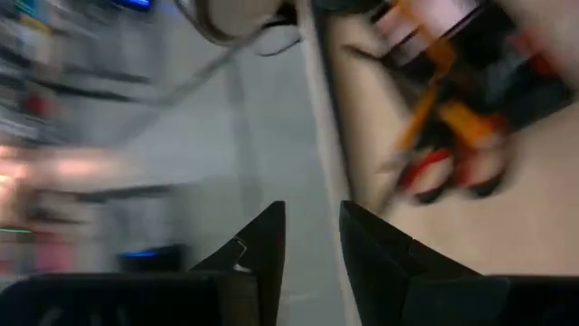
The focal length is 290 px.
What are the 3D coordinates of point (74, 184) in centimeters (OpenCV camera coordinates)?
(-211.0, 18.0, 282.3)

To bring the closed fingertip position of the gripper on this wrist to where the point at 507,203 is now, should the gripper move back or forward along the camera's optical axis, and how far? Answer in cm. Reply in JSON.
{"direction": "forward", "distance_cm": 17.0}

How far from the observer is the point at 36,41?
8.970 feet

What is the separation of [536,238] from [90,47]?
385.2 cm

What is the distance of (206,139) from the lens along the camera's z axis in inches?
97.71

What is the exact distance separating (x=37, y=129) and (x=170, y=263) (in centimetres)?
191.3

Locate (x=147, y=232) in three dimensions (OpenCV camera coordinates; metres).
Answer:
(-1.359, 0.625, 2.743)

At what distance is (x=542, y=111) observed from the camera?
0.827ft

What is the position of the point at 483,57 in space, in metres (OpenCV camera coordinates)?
(0.176, -0.099, 0.266)

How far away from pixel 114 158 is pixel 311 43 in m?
3.306

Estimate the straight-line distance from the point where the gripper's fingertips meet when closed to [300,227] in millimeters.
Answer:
1682

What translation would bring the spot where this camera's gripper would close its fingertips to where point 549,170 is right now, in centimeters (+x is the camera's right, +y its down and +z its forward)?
(21.8, -1.5, 14.7)

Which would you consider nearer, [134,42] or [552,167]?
[552,167]

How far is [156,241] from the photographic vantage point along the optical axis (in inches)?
107.43

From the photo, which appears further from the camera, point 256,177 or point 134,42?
point 134,42

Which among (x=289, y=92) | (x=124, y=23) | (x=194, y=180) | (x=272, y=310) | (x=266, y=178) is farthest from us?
(x=124, y=23)

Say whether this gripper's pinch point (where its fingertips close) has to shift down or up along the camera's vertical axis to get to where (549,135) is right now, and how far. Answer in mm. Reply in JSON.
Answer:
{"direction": "up", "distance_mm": 46}

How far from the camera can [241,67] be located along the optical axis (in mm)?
2075

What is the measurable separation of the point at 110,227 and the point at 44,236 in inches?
19.78

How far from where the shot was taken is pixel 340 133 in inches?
16.37

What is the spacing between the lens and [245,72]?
204.3cm

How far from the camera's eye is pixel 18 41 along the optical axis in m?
2.678

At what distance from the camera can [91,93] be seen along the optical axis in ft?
10.069

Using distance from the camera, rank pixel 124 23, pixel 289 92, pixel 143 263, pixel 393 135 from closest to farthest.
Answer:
pixel 393 135, pixel 289 92, pixel 143 263, pixel 124 23

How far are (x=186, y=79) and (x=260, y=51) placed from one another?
3.558ft

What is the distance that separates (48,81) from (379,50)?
358.3cm

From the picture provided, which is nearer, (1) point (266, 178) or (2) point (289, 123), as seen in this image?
(2) point (289, 123)
